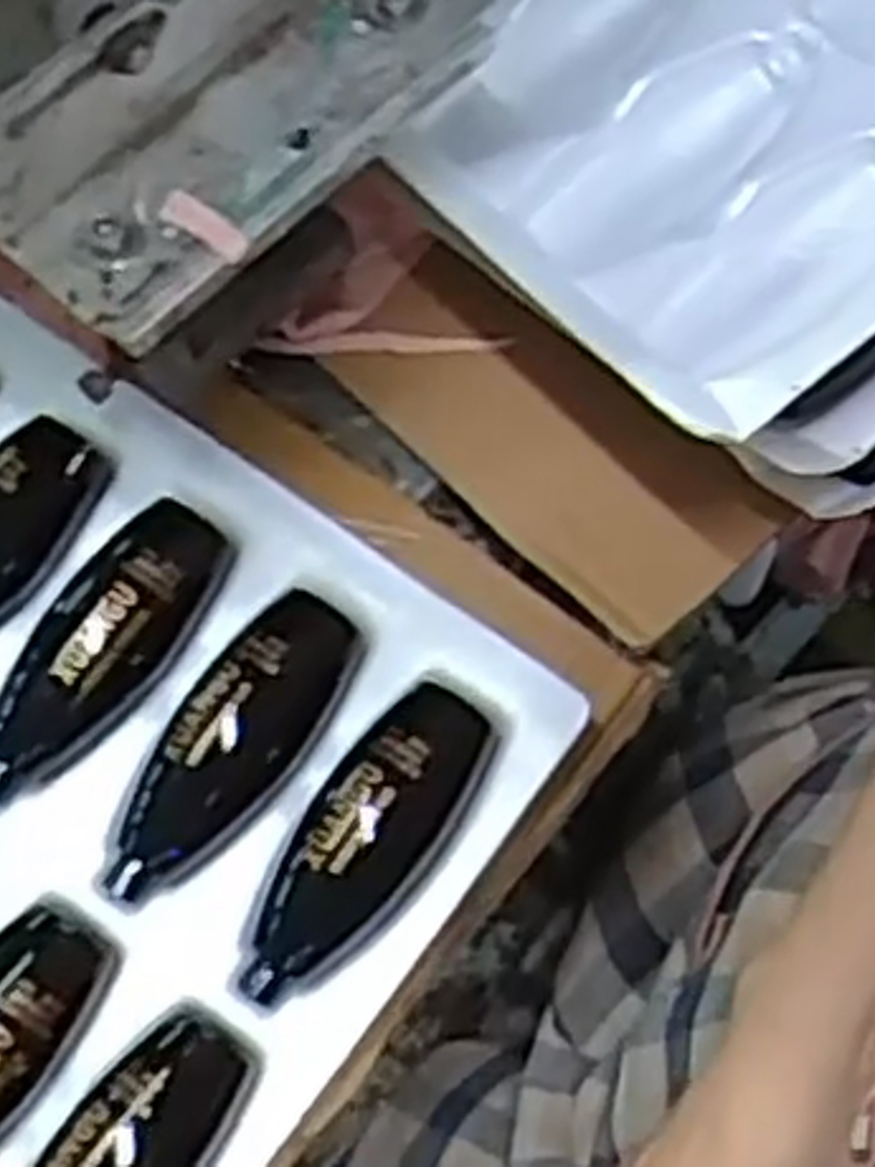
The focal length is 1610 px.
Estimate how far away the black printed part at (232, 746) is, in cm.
47.8
